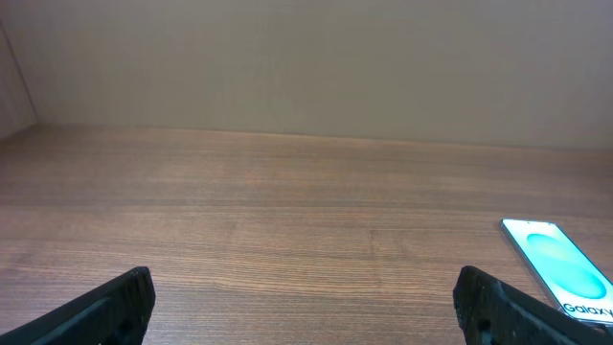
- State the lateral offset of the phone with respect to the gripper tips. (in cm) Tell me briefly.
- 27.5 cm right, more or less.
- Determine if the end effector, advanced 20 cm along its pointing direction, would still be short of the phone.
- Nope
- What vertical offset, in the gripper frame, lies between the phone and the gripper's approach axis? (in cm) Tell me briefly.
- That's 16.8 cm down, gripper frame.
